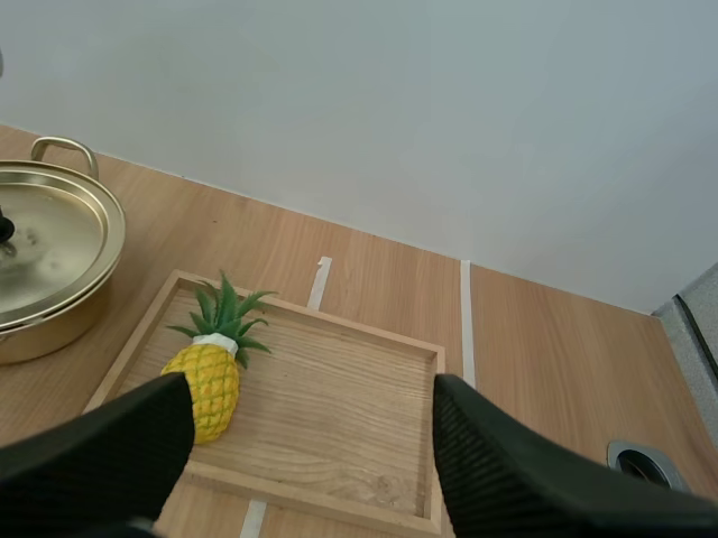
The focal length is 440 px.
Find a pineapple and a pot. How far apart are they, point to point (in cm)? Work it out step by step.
Pineapple: at (220, 341), depth: about 32.0 cm
Pot: at (61, 219), depth: about 33.3 cm
Difference in the image plane: about 15.8 cm
Depth difference = 33.3 - 32.0 = 1.3 cm
Distance = sqrt(difference in the image plane^2 + depth difference^2) = sqrt(15.8^2 + 1.3^2) = 15.9 cm
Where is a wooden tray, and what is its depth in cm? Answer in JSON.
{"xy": [328, 436], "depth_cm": 34.5}
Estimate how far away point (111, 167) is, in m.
0.48
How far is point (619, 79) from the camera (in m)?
0.37
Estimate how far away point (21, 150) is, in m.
0.46
